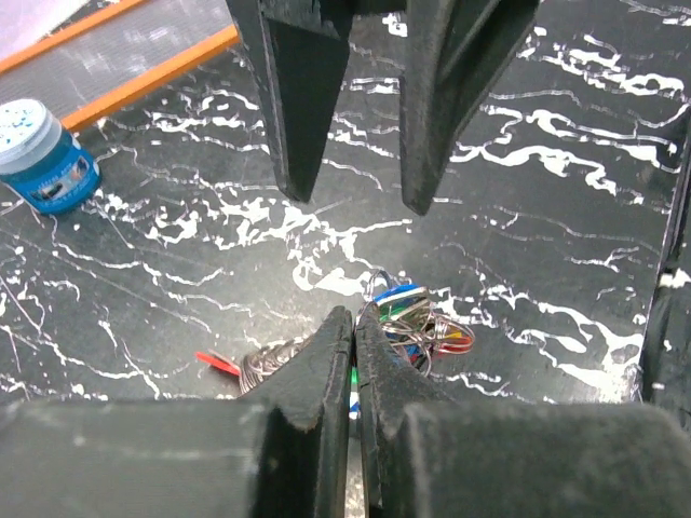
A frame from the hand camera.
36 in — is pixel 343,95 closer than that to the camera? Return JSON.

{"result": true}

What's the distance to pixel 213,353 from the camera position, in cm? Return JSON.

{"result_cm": 30.0}

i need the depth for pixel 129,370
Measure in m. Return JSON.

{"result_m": 0.304}

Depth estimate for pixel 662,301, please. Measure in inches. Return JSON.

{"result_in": 10.6}

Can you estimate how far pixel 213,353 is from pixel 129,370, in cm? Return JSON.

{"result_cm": 5.7}

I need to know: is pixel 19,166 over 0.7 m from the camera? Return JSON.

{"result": false}

